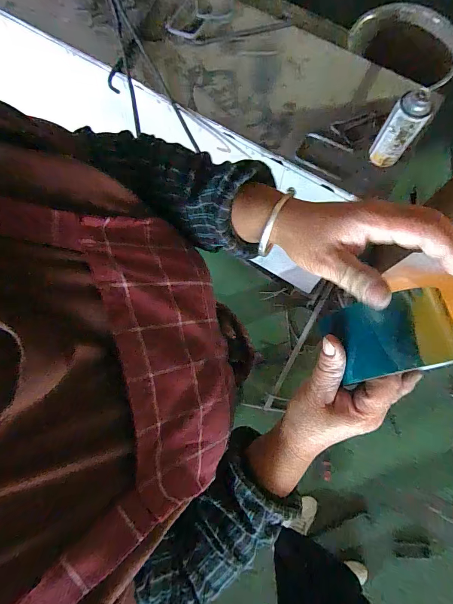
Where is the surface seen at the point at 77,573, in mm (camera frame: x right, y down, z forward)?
(-86, 157, 187)

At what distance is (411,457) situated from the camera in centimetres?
119.8

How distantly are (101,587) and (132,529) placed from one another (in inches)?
1.25

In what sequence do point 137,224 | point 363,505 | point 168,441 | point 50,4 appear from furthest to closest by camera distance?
point 363,505, point 50,4, point 137,224, point 168,441

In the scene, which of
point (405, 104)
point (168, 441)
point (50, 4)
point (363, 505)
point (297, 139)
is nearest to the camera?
point (168, 441)

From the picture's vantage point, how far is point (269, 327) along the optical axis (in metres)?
1.374

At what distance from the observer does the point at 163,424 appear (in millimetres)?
247

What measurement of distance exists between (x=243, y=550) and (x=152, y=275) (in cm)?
26.0

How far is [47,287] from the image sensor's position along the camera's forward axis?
22.1cm

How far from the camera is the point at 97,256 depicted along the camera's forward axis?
24.7 cm

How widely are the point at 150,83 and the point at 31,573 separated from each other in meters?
0.836

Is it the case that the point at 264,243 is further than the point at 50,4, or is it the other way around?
the point at 50,4

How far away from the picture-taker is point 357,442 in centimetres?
128.7

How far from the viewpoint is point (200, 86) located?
722mm

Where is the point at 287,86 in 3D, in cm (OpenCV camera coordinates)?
(13.5, -47.9, 71.3)

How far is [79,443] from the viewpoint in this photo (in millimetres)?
208

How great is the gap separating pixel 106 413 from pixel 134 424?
0.068ft

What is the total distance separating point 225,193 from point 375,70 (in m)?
0.679

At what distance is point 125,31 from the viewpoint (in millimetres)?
746

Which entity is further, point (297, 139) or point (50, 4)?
point (50, 4)

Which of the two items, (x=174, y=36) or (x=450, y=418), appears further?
(x=450, y=418)

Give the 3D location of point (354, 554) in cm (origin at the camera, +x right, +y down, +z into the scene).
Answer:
(48.4, 95.6, 121.1)

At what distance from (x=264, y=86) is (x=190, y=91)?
16.4cm
